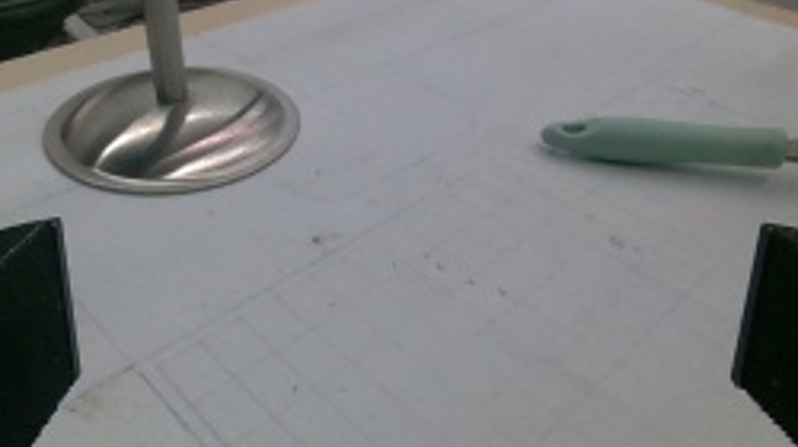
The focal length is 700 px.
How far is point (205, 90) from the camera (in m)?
0.437
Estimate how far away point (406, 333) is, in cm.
28.8
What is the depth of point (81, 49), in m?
0.503
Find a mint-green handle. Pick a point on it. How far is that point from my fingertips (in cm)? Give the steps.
Where the fingertips would meet: at (394, 256), depth ≈ 11.4 cm
Mint-green handle: at (630, 138), depth ≈ 38.4 cm
Ahead = object depth - fingertip depth = 38.4 - 11.4 = 27.0 cm
Right of the fingertips ≈ 15.4 cm
Down from the fingertips ≈ -4.7 cm
Total distance = √(ahead² + right² + down²) = √(27.0² + 15.4² + (-4.7)²) = 31.4 cm
